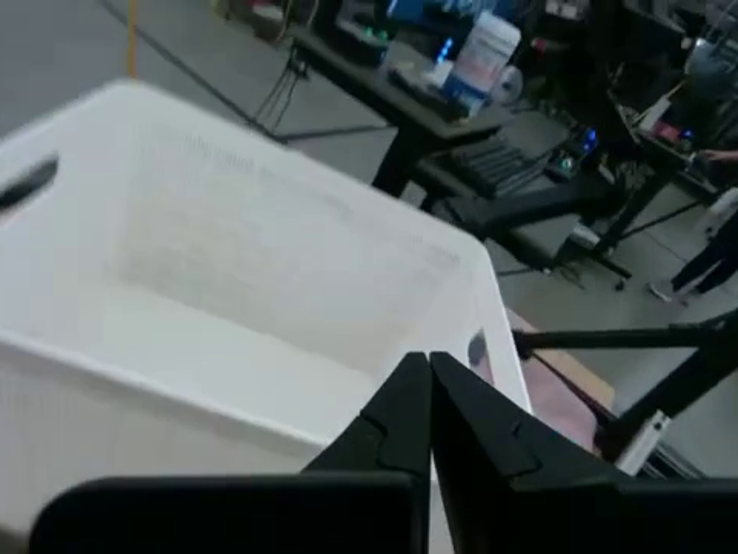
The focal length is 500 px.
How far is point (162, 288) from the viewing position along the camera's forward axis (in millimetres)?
549

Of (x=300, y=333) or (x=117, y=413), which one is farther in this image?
(x=300, y=333)

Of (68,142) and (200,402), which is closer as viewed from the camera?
(200,402)

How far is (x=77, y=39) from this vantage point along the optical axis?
3.06 m

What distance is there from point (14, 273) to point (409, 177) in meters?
0.91

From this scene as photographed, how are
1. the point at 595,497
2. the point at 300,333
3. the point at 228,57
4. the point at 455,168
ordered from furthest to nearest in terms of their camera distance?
the point at 228,57 > the point at 455,168 > the point at 300,333 > the point at 595,497

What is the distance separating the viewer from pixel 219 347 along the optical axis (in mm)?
537

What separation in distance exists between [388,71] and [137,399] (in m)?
1.14

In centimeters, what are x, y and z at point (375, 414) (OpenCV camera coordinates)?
(0.1, 2.1, 7.4)

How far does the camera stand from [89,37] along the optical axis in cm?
314.0

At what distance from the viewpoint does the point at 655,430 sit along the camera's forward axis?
0.66m

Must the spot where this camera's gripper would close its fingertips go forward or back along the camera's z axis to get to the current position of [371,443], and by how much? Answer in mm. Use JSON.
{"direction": "back", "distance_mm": 44}

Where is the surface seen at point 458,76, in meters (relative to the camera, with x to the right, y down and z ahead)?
(0.223, -0.498, 1.232)

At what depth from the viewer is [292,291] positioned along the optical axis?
0.55m

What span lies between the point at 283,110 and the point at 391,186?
2.72 meters

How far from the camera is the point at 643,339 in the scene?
0.65 metres

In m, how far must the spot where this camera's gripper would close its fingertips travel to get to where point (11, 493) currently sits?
0.32

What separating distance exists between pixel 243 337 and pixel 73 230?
0.679 feet

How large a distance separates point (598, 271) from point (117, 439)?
4141 millimetres

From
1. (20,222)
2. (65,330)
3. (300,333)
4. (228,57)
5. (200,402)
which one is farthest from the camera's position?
(228,57)

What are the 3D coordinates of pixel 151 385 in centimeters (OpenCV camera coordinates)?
(-9.9, 5.0, 22.7)

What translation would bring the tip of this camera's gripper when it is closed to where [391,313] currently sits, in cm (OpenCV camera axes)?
(1.3, 2.0, 44.9)

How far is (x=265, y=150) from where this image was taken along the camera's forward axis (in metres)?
0.47

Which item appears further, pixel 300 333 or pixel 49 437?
pixel 300 333

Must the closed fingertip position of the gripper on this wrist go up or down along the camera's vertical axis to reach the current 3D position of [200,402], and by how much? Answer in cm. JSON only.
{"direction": "down", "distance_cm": 3.8}

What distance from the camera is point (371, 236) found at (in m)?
0.51

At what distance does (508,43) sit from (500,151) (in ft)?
0.89
